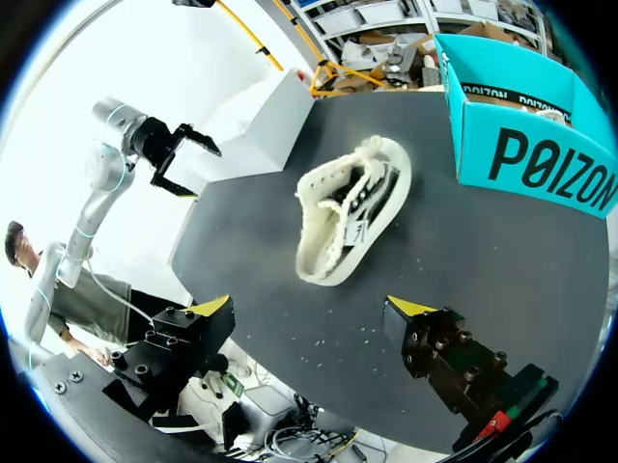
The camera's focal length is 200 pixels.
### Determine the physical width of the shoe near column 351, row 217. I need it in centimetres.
~14.1 centimetres

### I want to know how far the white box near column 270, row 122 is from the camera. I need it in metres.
~0.424 metres

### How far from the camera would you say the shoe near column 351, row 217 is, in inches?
~9.8 inches

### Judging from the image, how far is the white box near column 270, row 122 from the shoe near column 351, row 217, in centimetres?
~32.8 centimetres

